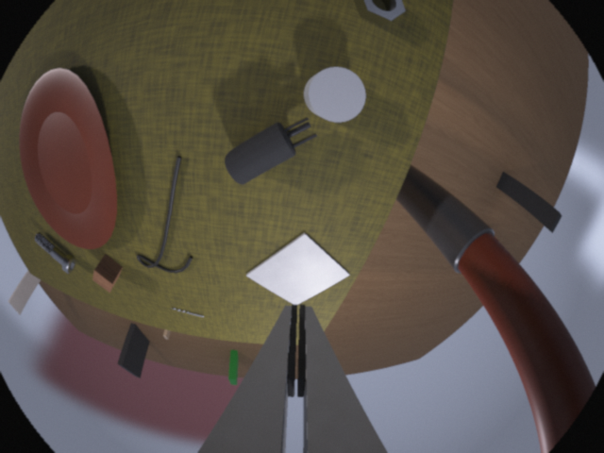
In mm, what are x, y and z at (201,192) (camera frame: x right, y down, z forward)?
(-90, -31, 170)

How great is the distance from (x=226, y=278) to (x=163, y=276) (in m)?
0.09

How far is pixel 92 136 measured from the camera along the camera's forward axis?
107 millimetres

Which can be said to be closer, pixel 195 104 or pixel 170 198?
pixel 195 104

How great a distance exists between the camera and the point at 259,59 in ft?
0.37

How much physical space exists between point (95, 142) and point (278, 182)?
0.18m

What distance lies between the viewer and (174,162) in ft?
0.49

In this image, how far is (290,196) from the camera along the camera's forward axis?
182 mm

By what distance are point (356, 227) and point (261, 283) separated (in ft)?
0.42

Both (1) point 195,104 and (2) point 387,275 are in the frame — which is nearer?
(1) point 195,104

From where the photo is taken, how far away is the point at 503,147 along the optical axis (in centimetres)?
105.1

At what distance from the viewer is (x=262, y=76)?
122 mm

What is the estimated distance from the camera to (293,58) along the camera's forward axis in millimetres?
116

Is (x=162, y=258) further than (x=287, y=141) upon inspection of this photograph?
Yes

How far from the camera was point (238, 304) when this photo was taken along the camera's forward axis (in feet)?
0.88

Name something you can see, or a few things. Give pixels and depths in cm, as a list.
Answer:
- nut (377, 14): 8.4 cm
- cube (107, 273): 18.6 cm
- charger (264, 151): 12.1 cm
- tile (298, 271): 23.5 cm
- cylinder (335, 94): 11.2 cm

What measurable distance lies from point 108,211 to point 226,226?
13.7 centimetres

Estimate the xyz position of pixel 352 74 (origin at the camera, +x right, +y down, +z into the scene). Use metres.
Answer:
(0.032, -0.095, 0.104)
